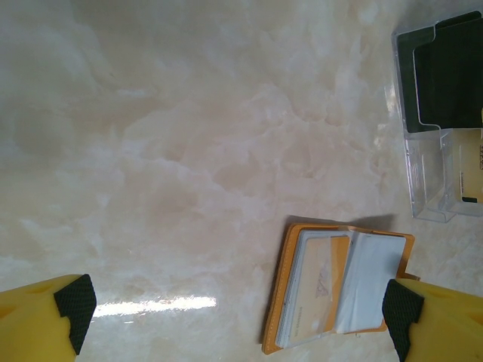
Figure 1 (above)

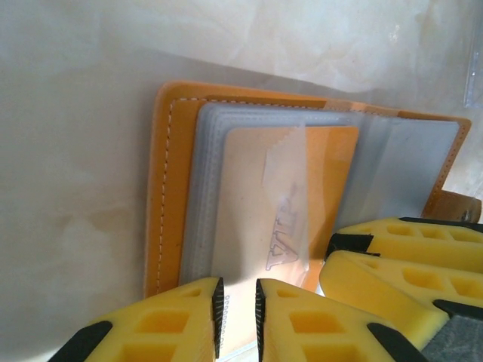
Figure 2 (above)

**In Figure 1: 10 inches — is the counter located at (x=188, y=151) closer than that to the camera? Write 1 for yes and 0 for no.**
1

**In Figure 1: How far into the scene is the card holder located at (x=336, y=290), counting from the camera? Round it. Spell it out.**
ten inches

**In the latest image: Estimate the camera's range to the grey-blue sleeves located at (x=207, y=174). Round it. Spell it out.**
three inches

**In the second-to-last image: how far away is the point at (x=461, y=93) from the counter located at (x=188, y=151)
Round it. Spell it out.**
nine inches

